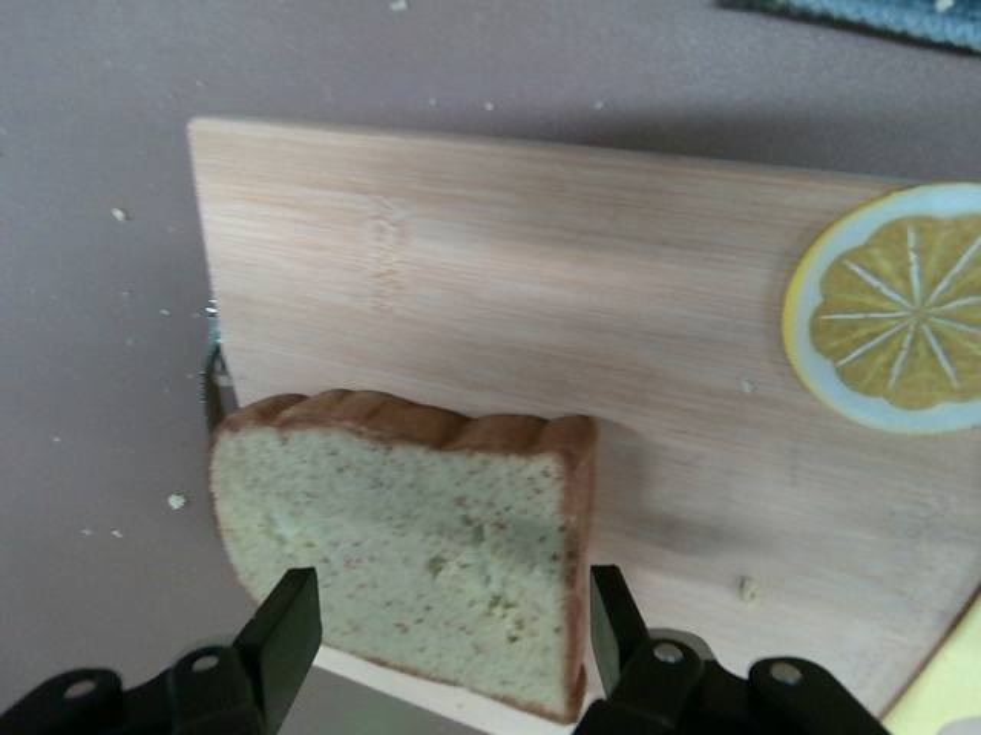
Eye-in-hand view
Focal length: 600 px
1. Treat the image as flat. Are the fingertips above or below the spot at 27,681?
above
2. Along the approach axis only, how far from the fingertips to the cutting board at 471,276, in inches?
0.7
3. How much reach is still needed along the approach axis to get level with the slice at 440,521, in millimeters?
27
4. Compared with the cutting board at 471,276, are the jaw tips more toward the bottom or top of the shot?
bottom
